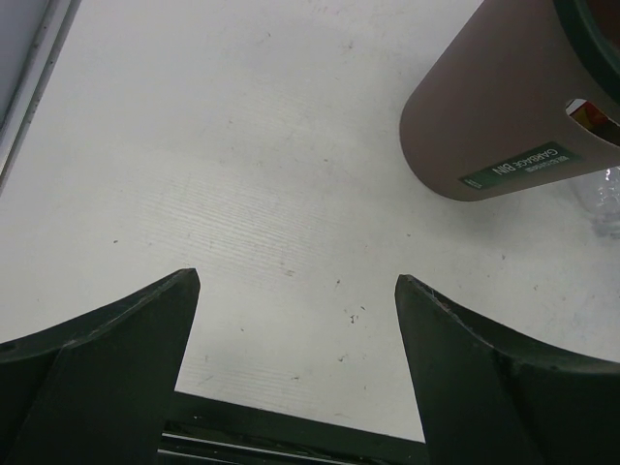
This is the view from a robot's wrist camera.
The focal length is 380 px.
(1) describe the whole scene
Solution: Two dark gripper fingers reach in from the bottom corners over a pale, scuffed surface with small dark specks. A brown bin with a dark rim and a green label is at the upper right, with a clear plastic item partly visible behind it at the right edge. A grey edge runs along the upper left, and a dark strip crosses the bottom.
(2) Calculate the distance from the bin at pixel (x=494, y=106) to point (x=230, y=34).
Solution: ~29.3 centimeters
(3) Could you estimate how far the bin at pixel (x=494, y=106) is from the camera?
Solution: It's roughly 28.3 centimeters from the lens.
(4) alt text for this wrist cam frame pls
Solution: A brown garbage bin with a green label stands on a scuffed white surface, seen past two dark gripper fingers.
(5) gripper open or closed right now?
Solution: It's open, with a wide gap between the two dark fingers and nothing held in it.
